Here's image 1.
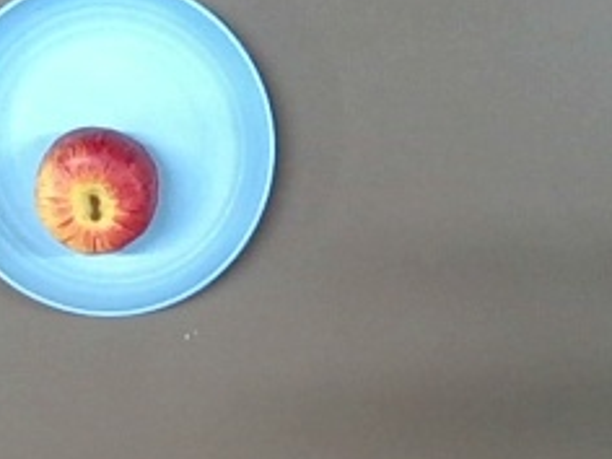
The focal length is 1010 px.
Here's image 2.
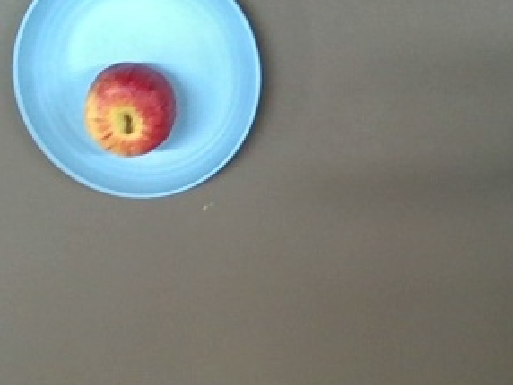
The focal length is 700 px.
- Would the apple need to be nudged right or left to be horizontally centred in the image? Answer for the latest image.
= right
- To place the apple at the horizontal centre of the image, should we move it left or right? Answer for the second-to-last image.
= right
